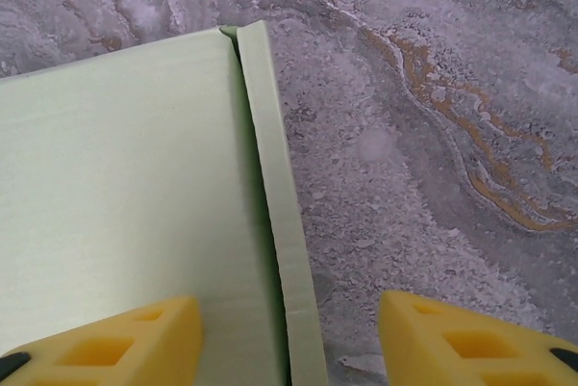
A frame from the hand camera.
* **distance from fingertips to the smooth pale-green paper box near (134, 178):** 5 cm
